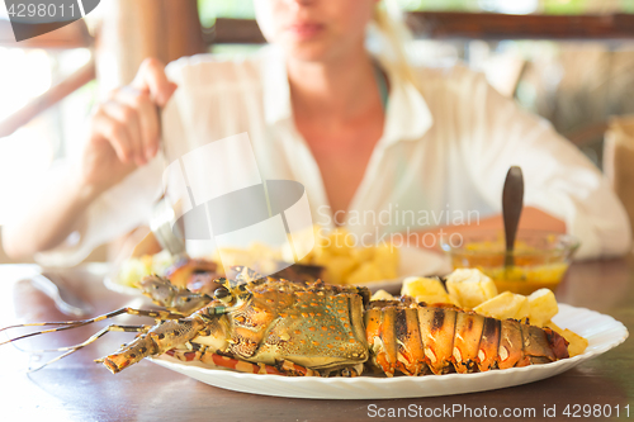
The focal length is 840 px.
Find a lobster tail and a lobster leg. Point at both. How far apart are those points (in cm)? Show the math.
Lobster tail: pixel (452, 341), depth ≈ 61.1 cm
Lobster leg: pixel (244, 364), depth ≈ 62.2 cm
Difference in the image plane ≈ 15.4 cm
Depth difference = 62.2 − 61.1 = 1.1 cm
Straight-line distance = √(difference in the image plane² + depth difference²) = √(15.4² + 1.1²) = 15.4 cm
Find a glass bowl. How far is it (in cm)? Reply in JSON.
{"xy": [526, 255], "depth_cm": 84.8}
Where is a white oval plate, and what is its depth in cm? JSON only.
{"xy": [415, 384], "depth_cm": 57.6}
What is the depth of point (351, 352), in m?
0.615
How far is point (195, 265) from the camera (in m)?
0.934
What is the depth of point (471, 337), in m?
0.611
